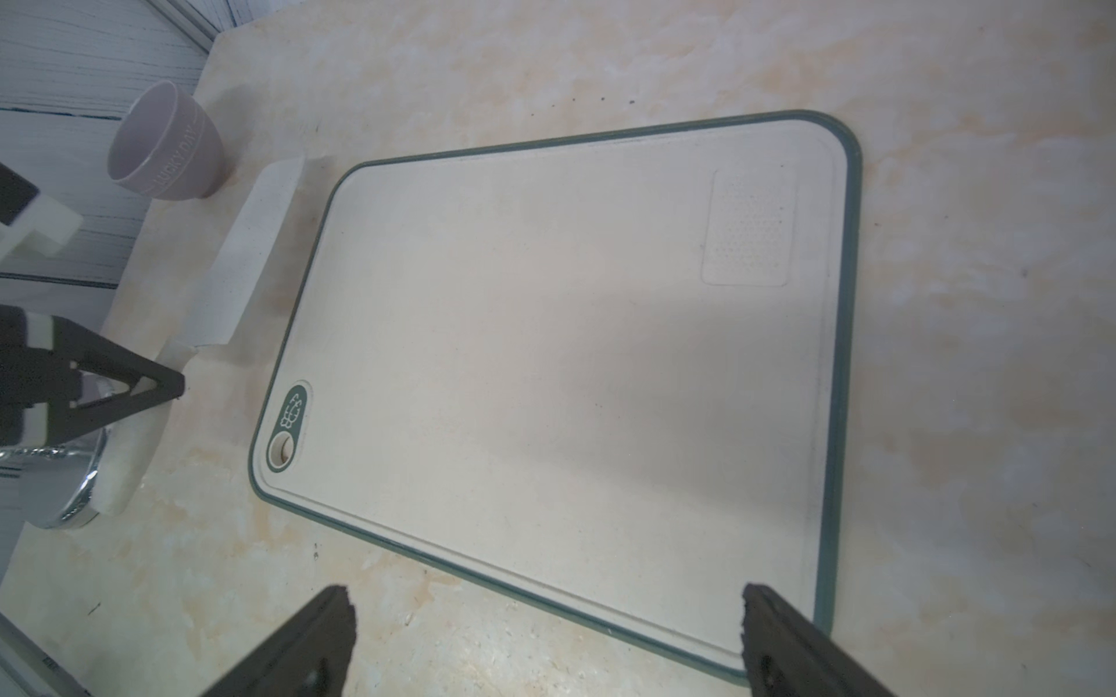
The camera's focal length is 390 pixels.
Would you say the cutting board is wider than 0.2 metres? (Y/N)
Y
